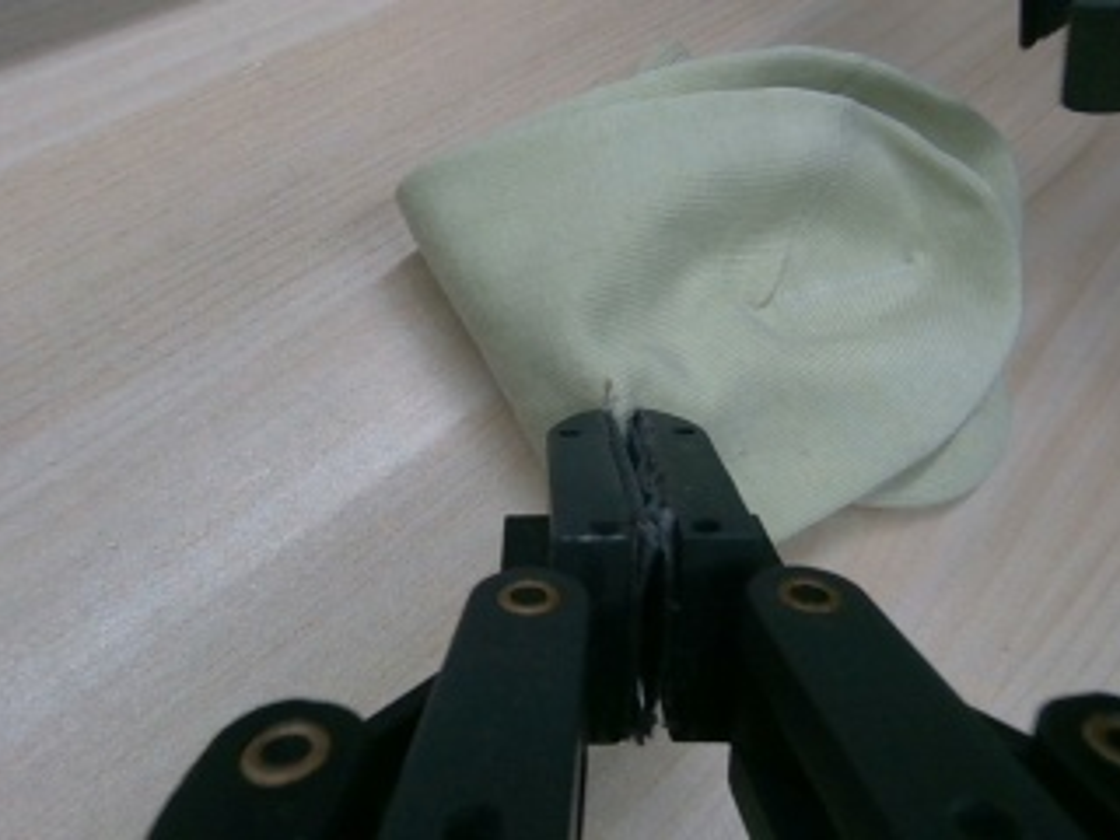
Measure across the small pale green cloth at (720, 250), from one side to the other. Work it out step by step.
True size ≈ 7.4 cm
Edges: (678, 64), (786, 535)
Size in pixels = √((786 − 678)² + (535 − 64)²) = 483 px
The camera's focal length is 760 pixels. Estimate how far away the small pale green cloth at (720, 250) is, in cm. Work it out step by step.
Distance from the camera = focal length × true size ÷ size in pixels = 760 × 7.4 ÷ 483 = 11.6 cm
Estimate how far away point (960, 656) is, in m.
0.13
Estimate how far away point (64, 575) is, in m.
0.10
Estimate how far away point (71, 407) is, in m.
0.11
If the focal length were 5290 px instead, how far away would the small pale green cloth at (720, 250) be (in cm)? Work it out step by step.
Distance from the camera = focal length × true size ÷ size in pixels = 5290 × 7.4 ÷ 483 = 81.0 cm
